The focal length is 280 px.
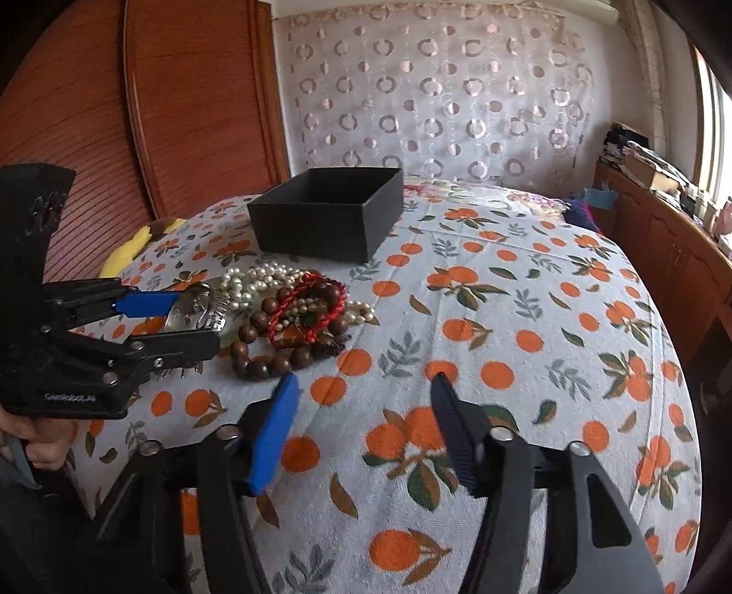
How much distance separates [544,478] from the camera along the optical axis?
57mm

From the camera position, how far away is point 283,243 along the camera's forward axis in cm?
27.0

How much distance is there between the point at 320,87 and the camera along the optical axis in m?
1.70

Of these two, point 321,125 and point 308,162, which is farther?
point 308,162

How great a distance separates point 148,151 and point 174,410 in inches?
38.06

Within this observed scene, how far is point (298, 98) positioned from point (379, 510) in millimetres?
2540

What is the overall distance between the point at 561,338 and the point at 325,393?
6.54 inches

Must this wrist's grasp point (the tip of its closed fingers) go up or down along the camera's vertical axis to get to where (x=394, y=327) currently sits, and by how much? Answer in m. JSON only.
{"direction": "up", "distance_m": 0.023}

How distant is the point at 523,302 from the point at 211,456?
0.22m

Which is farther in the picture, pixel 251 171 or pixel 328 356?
pixel 251 171

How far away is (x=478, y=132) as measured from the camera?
161.2 cm

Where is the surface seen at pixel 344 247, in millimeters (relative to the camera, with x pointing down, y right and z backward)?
(-54, -18, -247)

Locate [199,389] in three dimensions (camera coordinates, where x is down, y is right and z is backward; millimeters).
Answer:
(55, -111, -160)

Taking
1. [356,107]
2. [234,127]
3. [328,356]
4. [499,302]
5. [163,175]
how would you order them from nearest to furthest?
[328,356] → [499,302] → [163,175] → [234,127] → [356,107]

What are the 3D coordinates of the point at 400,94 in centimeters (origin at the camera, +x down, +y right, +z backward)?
(-154.6, 26.3, -160.0)

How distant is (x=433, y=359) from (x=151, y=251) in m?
0.45

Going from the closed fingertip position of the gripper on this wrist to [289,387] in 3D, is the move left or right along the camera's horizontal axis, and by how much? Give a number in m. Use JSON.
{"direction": "left", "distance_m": 0.032}

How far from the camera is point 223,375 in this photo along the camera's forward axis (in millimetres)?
168

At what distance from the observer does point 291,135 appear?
6.709 feet

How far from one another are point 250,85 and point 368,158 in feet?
4.04

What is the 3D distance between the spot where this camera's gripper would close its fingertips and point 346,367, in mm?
41

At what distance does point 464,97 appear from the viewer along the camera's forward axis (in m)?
1.47

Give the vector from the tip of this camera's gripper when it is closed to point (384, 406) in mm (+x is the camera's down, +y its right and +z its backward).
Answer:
(17, 10, -18)

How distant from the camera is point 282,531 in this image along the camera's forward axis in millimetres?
96

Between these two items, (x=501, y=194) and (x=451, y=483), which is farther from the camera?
(x=501, y=194)

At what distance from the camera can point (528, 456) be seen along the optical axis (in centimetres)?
6.0

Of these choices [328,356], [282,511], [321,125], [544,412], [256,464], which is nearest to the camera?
[256,464]
